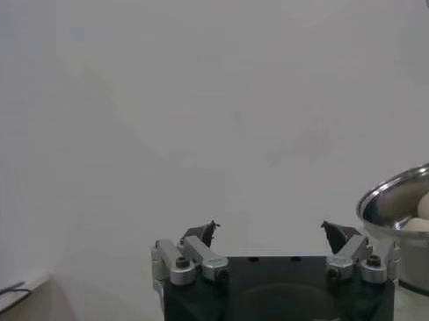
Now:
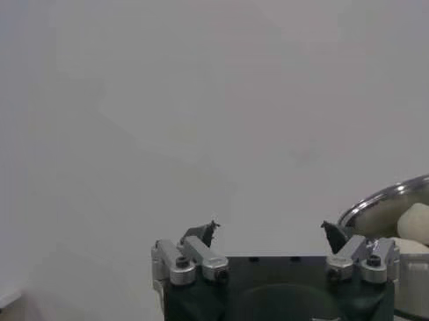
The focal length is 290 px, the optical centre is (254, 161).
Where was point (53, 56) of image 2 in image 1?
[70, 46]
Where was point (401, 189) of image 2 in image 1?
[422, 171]
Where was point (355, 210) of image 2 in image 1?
[376, 192]
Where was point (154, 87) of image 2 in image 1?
[169, 74]
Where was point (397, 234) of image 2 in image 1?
[418, 215]
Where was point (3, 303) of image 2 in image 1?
[32, 285]
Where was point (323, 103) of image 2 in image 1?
[340, 88]
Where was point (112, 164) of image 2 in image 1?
[130, 152]
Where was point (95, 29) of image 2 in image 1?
[110, 17]
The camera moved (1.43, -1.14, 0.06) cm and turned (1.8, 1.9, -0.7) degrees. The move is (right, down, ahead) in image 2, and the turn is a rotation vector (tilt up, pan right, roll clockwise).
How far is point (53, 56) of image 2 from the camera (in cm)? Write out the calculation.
Match in image 1: (70, 46)
Lens distortion: small
Corrected for the turn = (70, 46) rotated by (-1.8, -1.9, 0.7) degrees = (60, 52)
Parallax in x = 60 − 53 = 7 px, too small to triangulate
Depth ≈ 60.5 cm
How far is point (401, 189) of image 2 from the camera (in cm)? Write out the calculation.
Match in image 1: (422, 171)
Lens distortion: small
Corrected for the turn = (422, 171) rotated by (-1.8, -1.9, 0.7) degrees = (409, 182)
Parallax in x = 409 − 401 = 8 px, too small to triangulate
Depth ≈ 47.8 cm
